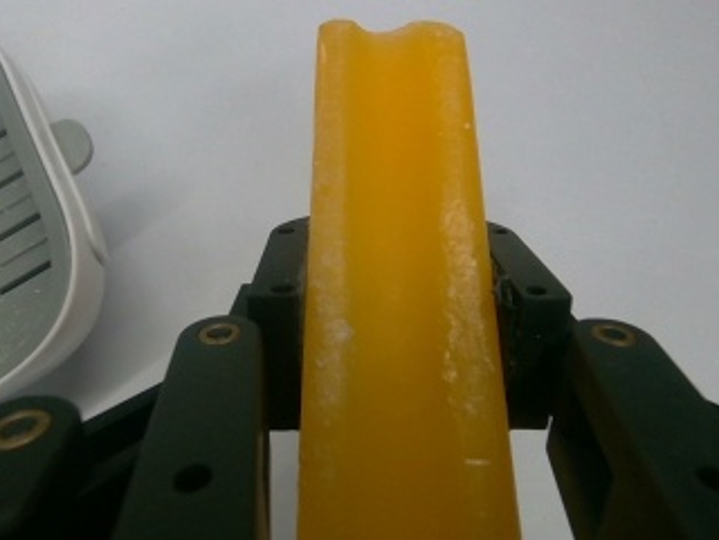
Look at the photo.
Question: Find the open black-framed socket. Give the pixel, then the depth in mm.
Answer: not in frame

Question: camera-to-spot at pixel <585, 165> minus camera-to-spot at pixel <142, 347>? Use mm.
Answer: 50 millimetres

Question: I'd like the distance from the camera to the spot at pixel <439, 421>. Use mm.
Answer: 74 millimetres

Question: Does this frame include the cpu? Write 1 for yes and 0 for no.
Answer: 0

